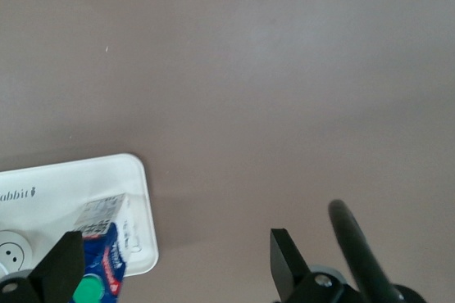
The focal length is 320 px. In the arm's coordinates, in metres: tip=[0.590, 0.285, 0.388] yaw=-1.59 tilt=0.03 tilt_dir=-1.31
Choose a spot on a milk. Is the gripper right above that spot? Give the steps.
Milk: at (97, 269)
Where the gripper would land: (181, 130)
Error right in the image: about -0.100 m
Error up in the image: about -0.137 m
Image right, in the arm's axes = (cos(yaw), sin(yaw)) = (cos(-1.59), sin(-1.59)) = (-0.019, -1.000)
Image up, in the arm's axes = (-sin(yaw), cos(yaw)) = (1.000, -0.019)
Move = error right * image right + error up * image up = -0.100 * (-0.019, -1.000) + (-0.137) * (1.000, -0.019) = (-0.135, 0.103) m
Target = tip + move = (0.590, 0.285) + (-0.135, 0.103) = (0.455, 0.388) m
Length of the move = sqrt((-0.135)^2 + 0.103^2) = 0.170 m
Lined up (within 0.02 m)? 0.170 >= 0.02, so no
